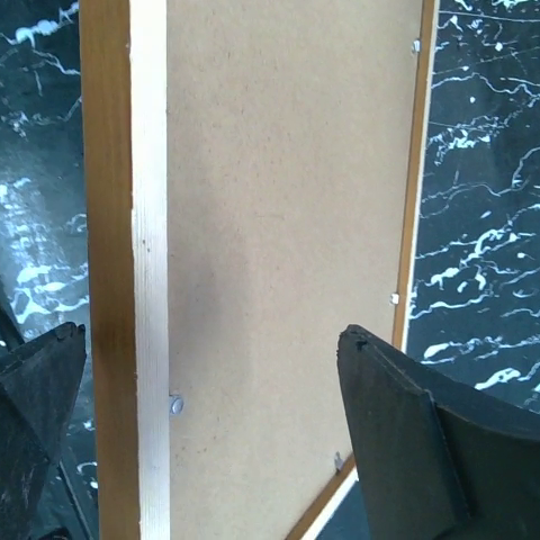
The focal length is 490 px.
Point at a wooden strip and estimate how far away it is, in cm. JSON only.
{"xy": [111, 143], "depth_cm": 12.7}
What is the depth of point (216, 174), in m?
0.177
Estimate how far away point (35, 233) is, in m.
0.361
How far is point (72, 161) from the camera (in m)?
0.356
